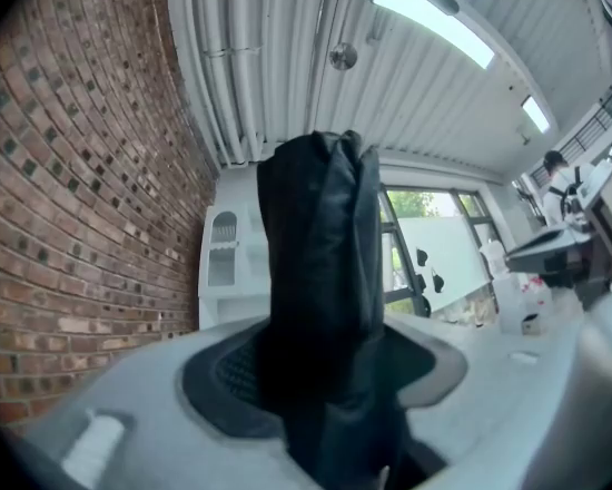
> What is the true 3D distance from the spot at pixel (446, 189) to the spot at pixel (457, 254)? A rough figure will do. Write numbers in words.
four feet
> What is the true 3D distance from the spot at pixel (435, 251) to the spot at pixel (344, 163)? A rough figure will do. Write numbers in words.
eight feet
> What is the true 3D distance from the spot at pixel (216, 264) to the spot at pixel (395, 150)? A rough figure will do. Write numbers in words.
eight feet
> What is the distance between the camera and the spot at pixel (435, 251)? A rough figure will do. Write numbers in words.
six feet
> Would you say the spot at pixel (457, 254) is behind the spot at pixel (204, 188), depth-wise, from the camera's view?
yes
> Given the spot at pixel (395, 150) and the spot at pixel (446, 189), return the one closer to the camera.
the spot at pixel (395, 150)
